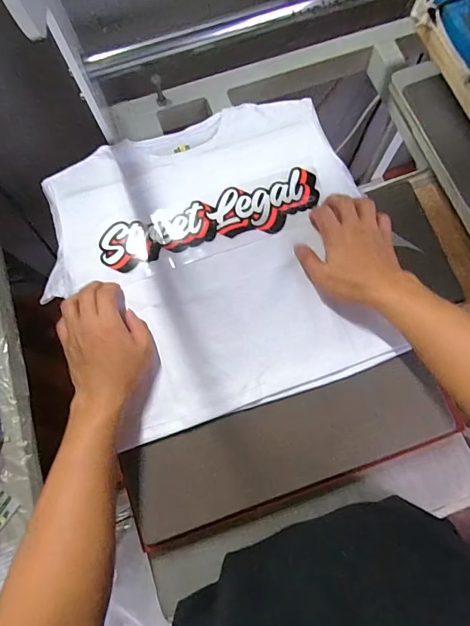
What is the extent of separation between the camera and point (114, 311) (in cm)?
45.1

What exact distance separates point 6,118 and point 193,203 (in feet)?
1.54

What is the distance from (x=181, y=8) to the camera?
29.51 inches

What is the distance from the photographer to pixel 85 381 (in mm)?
425

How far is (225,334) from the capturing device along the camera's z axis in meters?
0.49

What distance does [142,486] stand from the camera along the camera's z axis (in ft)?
1.47

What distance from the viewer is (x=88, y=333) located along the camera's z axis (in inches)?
17.07

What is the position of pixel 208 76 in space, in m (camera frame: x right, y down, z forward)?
(-0.049, -0.447, 0.724)

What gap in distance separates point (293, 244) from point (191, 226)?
0.14m

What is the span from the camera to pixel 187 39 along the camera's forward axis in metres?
0.61

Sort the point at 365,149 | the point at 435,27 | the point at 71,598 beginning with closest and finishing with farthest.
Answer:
1. the point at 71,598
2. the point at 435,27
3. the point at 365,149

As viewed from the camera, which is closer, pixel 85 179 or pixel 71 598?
pixel 71 598

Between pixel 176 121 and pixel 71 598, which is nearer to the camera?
pixel 71 598

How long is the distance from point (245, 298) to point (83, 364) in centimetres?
21.0

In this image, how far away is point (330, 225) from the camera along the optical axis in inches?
18.34

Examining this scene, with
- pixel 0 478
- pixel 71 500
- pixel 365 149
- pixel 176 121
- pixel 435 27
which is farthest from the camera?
pixel 365 149

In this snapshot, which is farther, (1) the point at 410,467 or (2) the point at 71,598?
(1) the point at 410,467

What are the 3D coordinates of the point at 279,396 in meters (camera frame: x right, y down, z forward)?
(0.054, 0.102, 0.466)

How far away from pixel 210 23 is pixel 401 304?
20.49 inches

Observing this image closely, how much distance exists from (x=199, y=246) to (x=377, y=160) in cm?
102.4

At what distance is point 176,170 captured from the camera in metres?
0.56

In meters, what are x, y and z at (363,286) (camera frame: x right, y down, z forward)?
(0.147, -0.030, 0.437)

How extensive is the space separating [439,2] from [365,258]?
338mm
